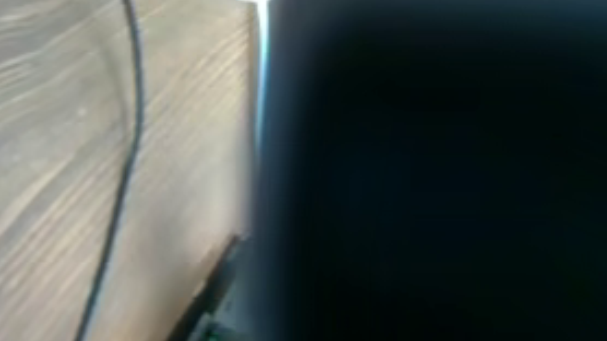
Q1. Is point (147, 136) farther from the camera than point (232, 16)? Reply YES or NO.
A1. NO.

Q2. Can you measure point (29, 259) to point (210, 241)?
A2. About 0.265 m.

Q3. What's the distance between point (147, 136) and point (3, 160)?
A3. About 0.154 m.

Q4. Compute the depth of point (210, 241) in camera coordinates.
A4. About 0.686 m.

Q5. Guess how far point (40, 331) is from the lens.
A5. About 0.451 m.

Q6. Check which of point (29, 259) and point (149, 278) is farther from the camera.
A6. Point (149, 278).

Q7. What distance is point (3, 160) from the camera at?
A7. About 0.399 m.

